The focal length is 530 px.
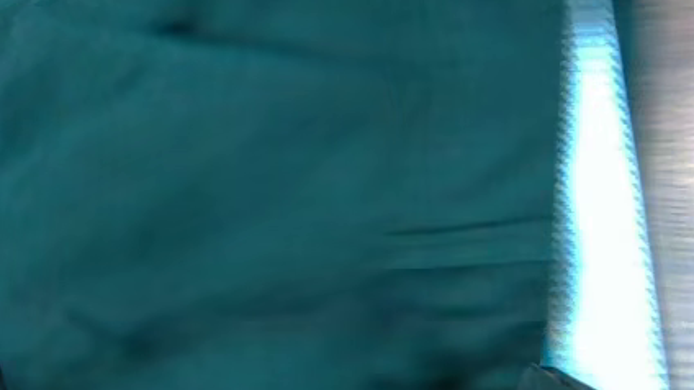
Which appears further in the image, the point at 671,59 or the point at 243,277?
the point at 243,277

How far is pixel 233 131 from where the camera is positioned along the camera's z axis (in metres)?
0.198

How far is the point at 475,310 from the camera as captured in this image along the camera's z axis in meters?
0.179

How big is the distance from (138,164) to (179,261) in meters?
0.043

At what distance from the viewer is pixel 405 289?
18.4 centimetres

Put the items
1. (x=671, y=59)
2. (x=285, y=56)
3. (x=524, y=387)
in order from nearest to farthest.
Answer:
1. (x=524, y=387)
2. (x=671, y=59)
3. (x=285, y=56)

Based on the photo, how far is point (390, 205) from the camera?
0.185 m

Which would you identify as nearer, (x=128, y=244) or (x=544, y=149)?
(x=544, y=149)

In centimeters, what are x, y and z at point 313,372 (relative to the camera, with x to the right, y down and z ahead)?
(-1.2, 6.3, 18.9)

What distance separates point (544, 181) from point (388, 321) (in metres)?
0.068

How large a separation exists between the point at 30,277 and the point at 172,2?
5.27 inches

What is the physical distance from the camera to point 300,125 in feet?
0.633

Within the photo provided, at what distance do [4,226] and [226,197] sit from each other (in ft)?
0.367

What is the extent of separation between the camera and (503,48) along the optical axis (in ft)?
0.590

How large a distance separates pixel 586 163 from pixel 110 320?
7.22 inches

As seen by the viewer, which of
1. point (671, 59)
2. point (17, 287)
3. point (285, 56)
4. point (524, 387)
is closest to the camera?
point (524, 387)

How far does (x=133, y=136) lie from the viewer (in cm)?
20.7

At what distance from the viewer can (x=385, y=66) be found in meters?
0.187

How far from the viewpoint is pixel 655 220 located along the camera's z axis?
169mm

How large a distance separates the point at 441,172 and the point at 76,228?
150mm

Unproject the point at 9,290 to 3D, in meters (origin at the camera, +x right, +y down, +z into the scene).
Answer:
(-0.151, 0.043, 0.219)

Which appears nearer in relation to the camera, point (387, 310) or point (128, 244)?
point (387, 310)

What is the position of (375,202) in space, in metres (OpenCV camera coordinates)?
(0.009, 0.003, 0.186)
